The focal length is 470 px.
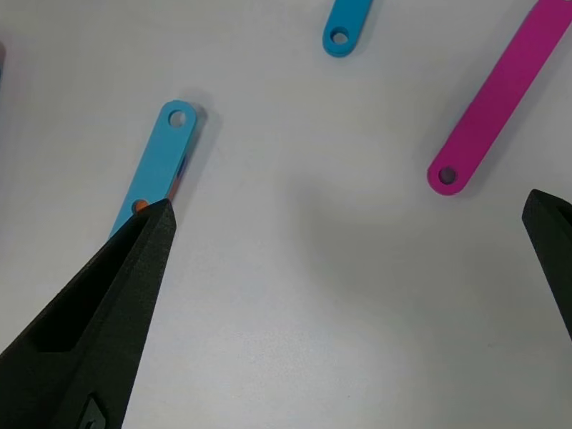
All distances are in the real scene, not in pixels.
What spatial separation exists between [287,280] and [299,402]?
0.062 m

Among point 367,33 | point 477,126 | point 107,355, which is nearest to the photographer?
point 107,355

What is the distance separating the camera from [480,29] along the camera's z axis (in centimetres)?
24.3

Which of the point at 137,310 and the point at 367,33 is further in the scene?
the point at 367,33

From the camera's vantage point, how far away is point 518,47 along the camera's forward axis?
227 millimetres

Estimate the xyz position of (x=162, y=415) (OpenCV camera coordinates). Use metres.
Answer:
(-0.063, 0.104, 0.241)

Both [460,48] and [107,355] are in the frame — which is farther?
[460,48]

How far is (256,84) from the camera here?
0.256 m

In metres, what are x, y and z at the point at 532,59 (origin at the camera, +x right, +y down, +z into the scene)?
(0.123, -0.077, 0.226)

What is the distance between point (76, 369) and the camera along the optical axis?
2.90 inches

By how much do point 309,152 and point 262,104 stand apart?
3.7cm

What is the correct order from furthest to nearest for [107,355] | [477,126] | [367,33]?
[367,33]
[477,126]
[107,355]

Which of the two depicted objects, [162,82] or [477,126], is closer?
[477,126]

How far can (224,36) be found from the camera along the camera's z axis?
26.2 centimetres

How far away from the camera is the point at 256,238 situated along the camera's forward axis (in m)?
0.246

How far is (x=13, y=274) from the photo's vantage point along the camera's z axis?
0.857 ft

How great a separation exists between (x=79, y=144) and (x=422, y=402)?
0.228 meters

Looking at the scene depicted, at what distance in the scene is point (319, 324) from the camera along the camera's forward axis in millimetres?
236

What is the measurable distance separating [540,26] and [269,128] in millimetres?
146

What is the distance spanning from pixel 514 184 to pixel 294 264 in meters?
0.120

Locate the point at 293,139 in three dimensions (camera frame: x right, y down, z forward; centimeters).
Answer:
(0.4, -4.0, 25.0)

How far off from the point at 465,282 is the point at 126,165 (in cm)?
19.0

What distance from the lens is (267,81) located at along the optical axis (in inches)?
10.06
